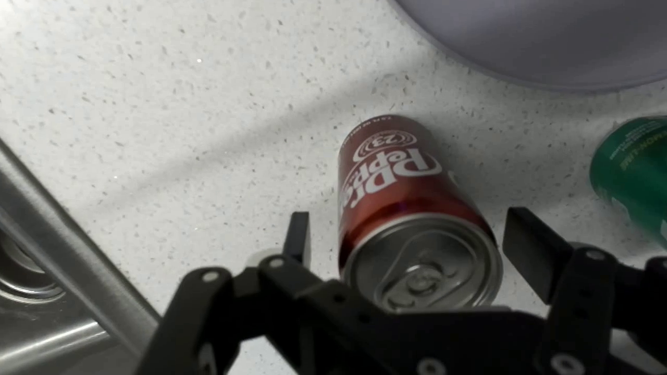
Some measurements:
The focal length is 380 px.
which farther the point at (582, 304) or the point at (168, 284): The point at (168, 284)
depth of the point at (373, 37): 192 millimetres
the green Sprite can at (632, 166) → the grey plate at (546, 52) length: 72 millimetres
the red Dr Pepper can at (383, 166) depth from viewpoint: 151 millimetres
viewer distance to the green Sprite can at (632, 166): 190 millimetres
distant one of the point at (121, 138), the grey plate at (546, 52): The point at (121, 138)
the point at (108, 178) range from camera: 227 millimetres
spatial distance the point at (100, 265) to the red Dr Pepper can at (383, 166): 215 millimetres
